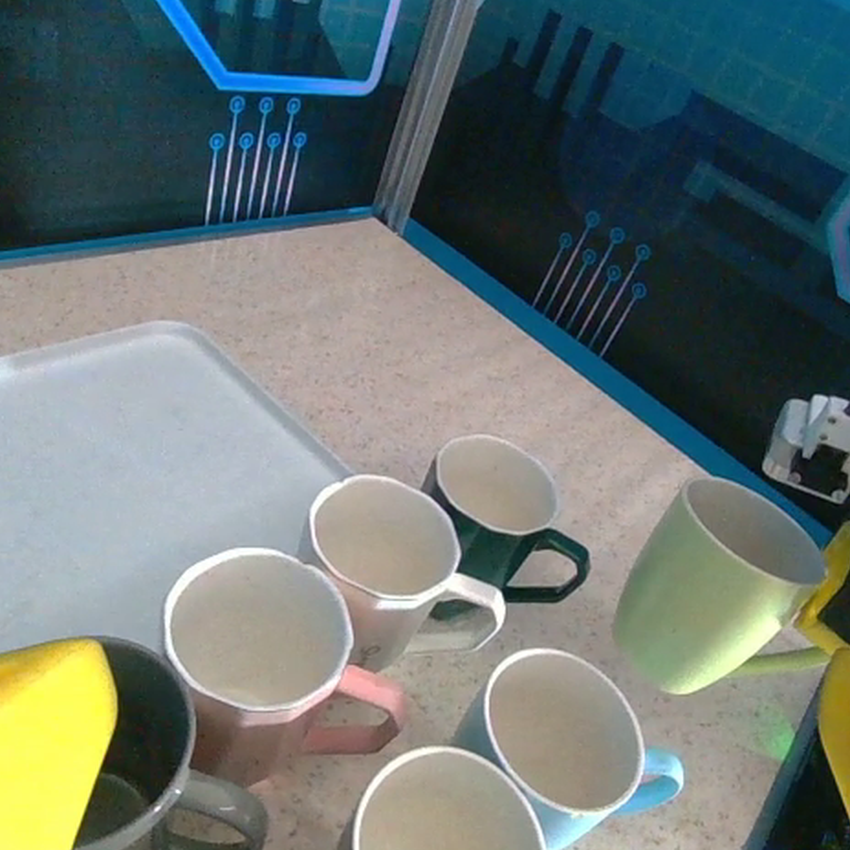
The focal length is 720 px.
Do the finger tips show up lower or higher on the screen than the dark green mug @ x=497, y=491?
Lower
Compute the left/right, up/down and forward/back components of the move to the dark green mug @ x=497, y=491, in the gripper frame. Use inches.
0.8 inches to the right, 7.4 inches down, 13.4 inches forward
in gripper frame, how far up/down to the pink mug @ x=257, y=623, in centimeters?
17.4 centimeters down
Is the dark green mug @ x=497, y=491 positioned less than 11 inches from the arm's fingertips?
No
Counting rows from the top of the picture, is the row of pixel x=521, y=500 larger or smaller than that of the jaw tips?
Smaller
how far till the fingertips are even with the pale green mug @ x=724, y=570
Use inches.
8.2 inches
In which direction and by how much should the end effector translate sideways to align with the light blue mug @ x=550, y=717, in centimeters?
4.6 centimeters to the right
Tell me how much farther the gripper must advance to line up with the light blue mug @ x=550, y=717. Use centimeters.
20.0 centimeters
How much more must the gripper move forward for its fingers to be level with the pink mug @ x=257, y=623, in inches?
7.8 inches
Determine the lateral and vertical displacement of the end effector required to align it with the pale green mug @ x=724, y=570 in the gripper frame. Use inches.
4.9 inches to the right, 5.8 inches down
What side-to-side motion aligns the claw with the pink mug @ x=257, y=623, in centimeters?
10.2 centimeters to the left
